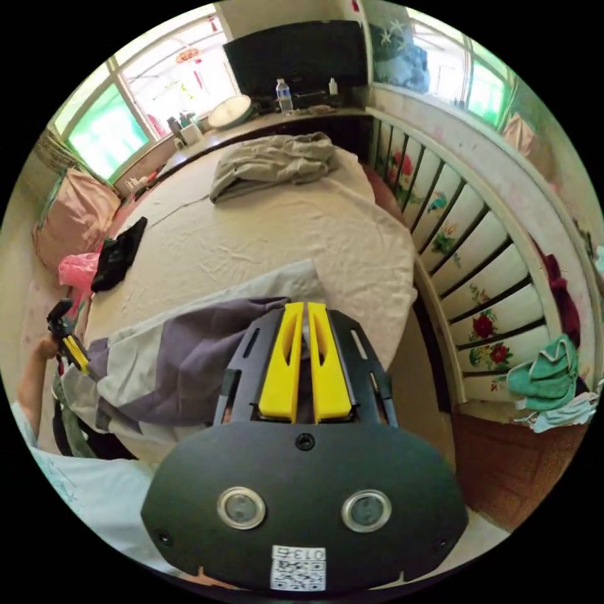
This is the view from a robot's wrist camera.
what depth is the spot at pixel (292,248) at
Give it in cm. 36.2 centimeters
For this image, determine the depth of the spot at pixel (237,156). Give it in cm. 42.5 centimeters
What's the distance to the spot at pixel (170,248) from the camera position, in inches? 17.1 inches
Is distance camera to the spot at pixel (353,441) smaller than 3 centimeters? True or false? False
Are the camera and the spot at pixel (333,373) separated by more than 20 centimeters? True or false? False
